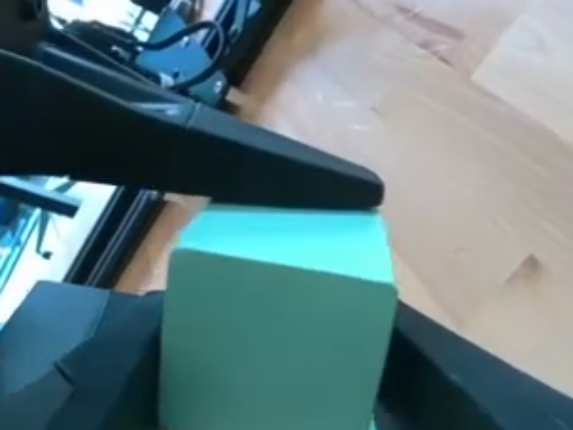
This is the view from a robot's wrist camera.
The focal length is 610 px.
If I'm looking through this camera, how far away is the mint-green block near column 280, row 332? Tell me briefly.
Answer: Close to 8.2 cm.
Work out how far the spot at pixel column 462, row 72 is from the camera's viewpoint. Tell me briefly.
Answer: Roughly 32.4 cm from the viewpoint.
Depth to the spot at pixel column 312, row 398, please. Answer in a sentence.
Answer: The depth is 8.5 cm.
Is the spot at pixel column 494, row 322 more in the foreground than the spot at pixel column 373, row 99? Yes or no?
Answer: yes
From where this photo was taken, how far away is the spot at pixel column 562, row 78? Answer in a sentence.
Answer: I'd say 28.4 cm.
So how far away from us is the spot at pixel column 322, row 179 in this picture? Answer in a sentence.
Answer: It's roughly 10.2 cm from the lens.
